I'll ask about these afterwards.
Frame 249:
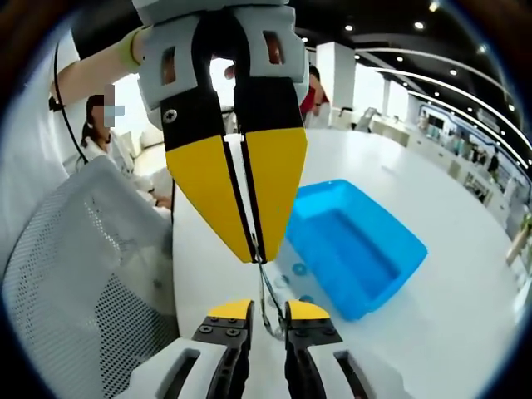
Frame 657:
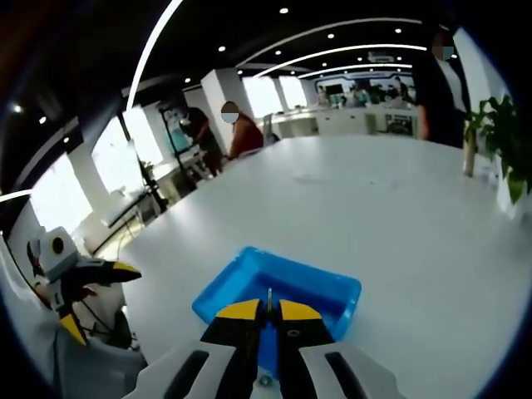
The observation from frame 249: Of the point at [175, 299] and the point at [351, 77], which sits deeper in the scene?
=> The point at [351, 77] is more distant.
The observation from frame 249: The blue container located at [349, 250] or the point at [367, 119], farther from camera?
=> I think the point at [367, 119].
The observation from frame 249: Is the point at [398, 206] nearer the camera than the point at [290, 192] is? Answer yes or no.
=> no
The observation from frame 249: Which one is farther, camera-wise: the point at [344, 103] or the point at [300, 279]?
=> The point at [344, 103] is the farther one.
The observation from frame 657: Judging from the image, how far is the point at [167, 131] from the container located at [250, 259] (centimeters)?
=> About 188.6 cm apart.
